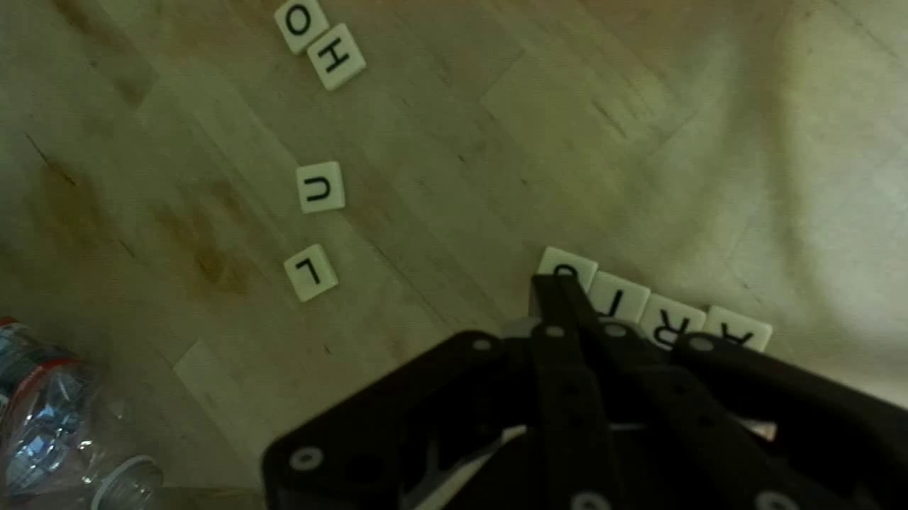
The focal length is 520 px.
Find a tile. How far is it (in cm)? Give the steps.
Pixel: (335, 55)
Endpoints: (316, 68), (357, 45)
Size in pixels = sqrt((357 - 316)**2 + (68 - 45)**2) = 47 px
Actual size ~ 1.9 cm
Depth = focal length * actual size / size in pixels = 520 * 1.9 / 47 = 21.0 cm
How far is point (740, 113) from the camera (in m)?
0.164
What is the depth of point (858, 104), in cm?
15.4
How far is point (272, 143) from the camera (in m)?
0.218
